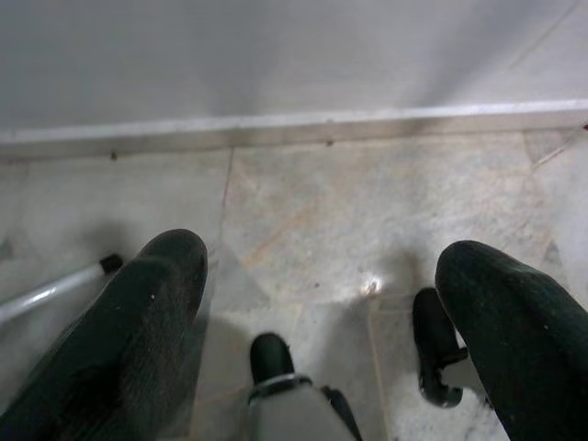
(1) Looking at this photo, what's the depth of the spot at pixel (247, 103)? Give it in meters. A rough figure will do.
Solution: The camera is 0.56 m from the spot at pixel (247, 103).
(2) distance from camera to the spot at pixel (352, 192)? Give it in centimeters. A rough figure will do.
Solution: Approximately 69 cm.
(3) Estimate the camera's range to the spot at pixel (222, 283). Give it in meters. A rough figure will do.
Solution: I'd say 0.65 m.
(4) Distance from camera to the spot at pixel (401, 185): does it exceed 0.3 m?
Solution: yes
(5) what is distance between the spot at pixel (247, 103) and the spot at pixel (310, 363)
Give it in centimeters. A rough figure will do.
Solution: roughly 44 cm
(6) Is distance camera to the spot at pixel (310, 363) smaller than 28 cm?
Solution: no
